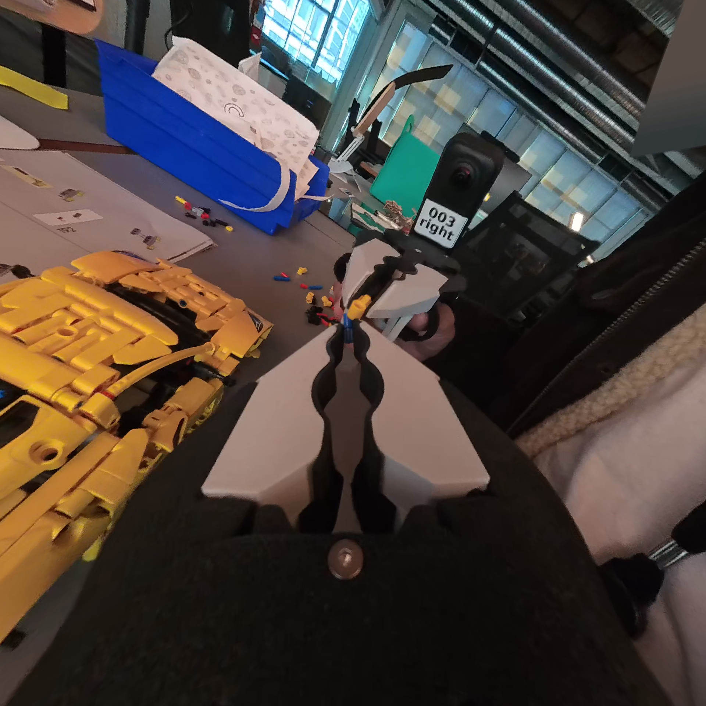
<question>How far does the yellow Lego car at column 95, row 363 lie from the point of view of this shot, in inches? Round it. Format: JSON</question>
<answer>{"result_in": 5}</answer>
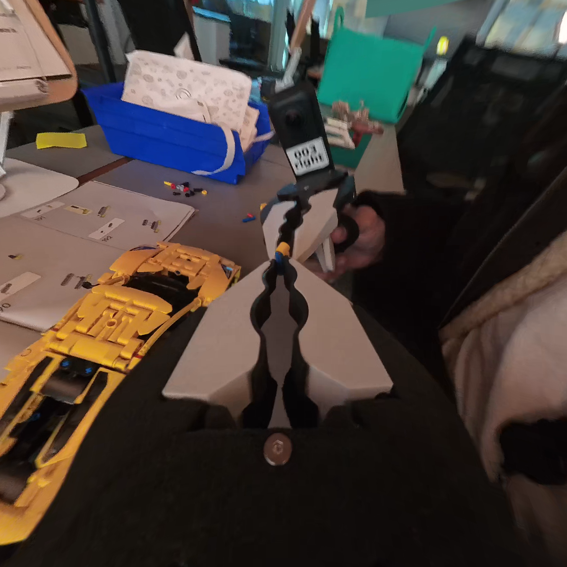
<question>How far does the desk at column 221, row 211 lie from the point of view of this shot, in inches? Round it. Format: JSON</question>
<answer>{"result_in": 16}</answer>
